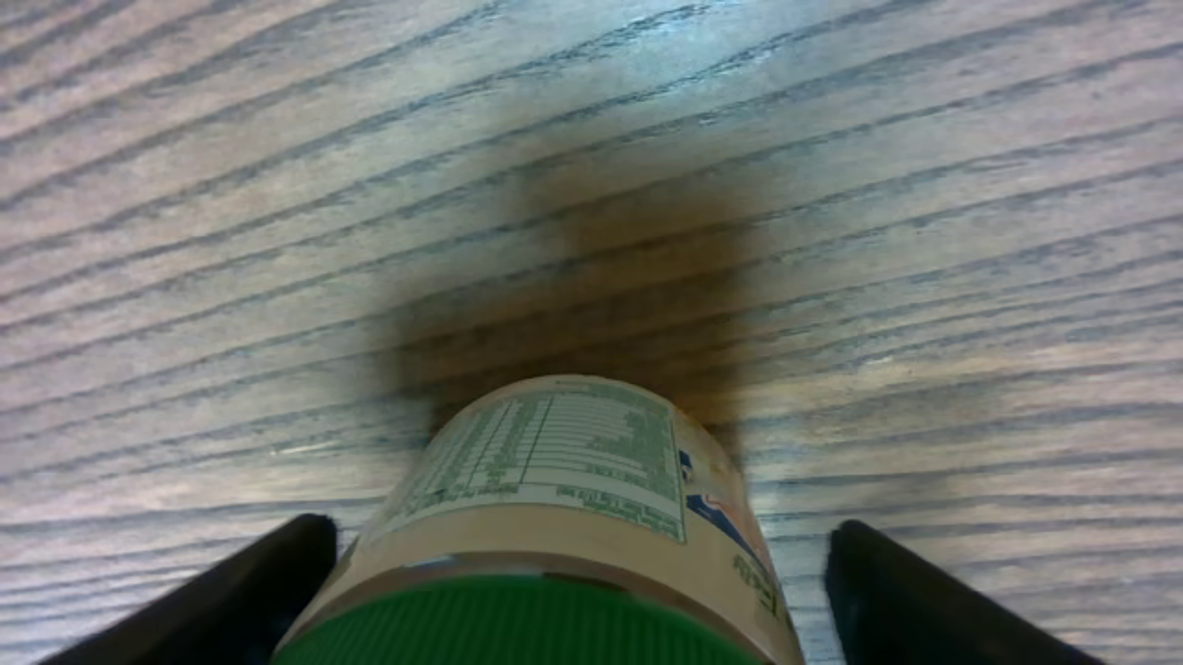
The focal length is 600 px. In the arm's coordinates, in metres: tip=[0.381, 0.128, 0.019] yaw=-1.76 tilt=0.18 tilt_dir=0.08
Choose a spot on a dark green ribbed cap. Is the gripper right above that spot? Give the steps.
Dark green ribbed cap: pixel (466, 619)
Where the gripper would land: (592, 472)
Offset right in the image: about -0.009 m
Offset up in the image: about 0.018 m (measured in the arm's xy plane; from this camera angle, the point appears below the landing spot)
Image right, in the arm's axes = (cos(yaw), sin(yaw)) = (cos(-1.76), sin(-1.76)) = (-0.188, -0.982)
Image up, in the arm's axes = (-sin(yaw), cos(yaw)) = (0.982, -0.188)
Move = offset right * image right + offset up * image up = -0.009 * (-0.188, -0.982) + 0.018 * (0.982, -0.188) = (0.019, 0.005) m
Goal = tip + move = (0.381, 0.128) + (0.019, 0.005) = (0.400, 0.133) m
Length of the move = sqrt(0.019^2 + 0.005^2) = 0.01965 m
Lined up (within 0.02 m)? 0.01965 < 0.02, so yes
